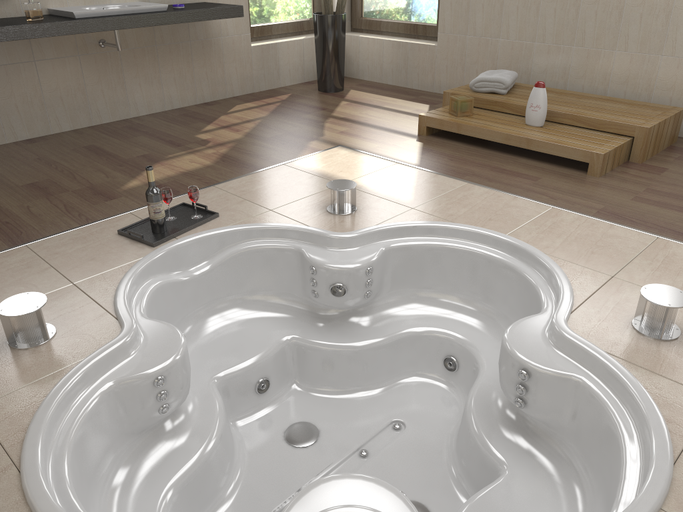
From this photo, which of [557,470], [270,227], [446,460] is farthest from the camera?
[270,227]

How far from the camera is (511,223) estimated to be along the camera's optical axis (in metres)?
2.79

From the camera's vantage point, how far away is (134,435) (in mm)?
1994

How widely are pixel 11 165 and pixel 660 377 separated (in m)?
3.61

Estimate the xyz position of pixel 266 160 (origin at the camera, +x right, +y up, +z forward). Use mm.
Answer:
(-462, 589, 3641)

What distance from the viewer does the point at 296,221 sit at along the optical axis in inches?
111

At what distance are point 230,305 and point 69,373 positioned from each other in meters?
1.05

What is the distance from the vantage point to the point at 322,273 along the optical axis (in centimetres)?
256

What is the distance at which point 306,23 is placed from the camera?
571 cm

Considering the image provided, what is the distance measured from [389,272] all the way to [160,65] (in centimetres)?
293

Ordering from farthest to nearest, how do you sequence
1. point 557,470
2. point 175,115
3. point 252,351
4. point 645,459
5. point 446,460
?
point 175,115 > point 252,351 > point 446,460 > point 557,470 > point 645,459

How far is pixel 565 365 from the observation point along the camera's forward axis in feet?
6.30

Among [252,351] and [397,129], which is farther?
[397,129]

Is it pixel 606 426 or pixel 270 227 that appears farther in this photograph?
pixel 270 227

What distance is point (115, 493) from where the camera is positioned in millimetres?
1866

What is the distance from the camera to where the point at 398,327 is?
2722 mm

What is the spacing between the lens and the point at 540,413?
1983 millimetres

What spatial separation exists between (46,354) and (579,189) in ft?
8.68

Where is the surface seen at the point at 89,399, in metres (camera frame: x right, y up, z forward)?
(-0.77, -0.44, 1.80)

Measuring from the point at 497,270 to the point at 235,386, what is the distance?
1.24 m

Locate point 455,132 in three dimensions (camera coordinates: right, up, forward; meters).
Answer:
(0.75, 0.81, 3.88)

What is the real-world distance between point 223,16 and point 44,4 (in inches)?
46.5

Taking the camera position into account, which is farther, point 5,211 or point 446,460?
point 5,211
